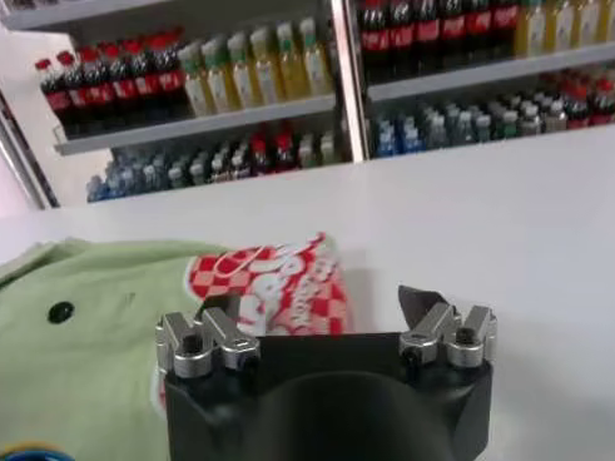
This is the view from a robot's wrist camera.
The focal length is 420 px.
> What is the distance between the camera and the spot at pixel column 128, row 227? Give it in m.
About 0.422 m from the camera.
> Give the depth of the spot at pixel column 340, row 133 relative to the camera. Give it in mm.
1296 mm.
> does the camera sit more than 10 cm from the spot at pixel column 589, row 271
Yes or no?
Yes
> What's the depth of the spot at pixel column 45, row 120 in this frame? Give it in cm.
I'd say 204.7 cm.
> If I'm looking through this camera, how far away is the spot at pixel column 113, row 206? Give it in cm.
Approximately 48.7 cm.
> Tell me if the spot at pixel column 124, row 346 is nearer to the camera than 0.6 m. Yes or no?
Yes
